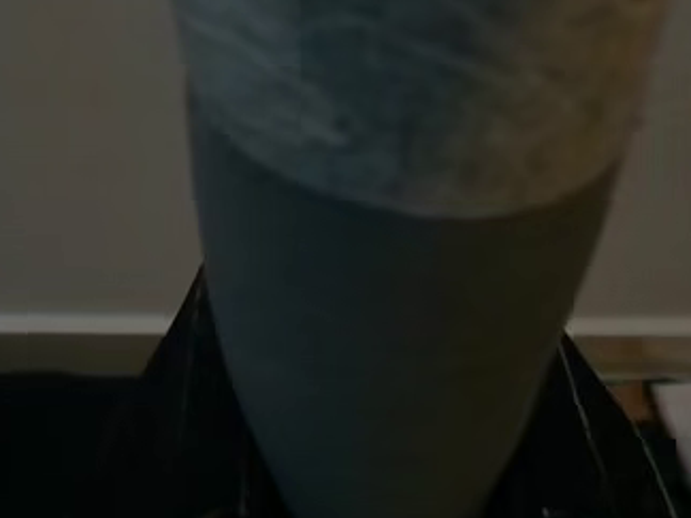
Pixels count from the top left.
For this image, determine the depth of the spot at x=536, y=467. Approximately 7.0 cm.
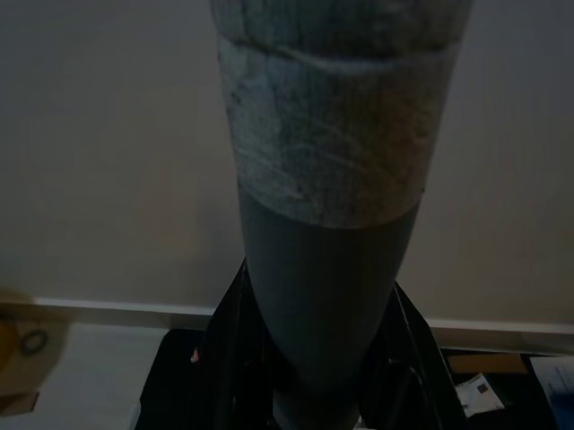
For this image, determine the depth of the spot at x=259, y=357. Approximately 6.1 cm.
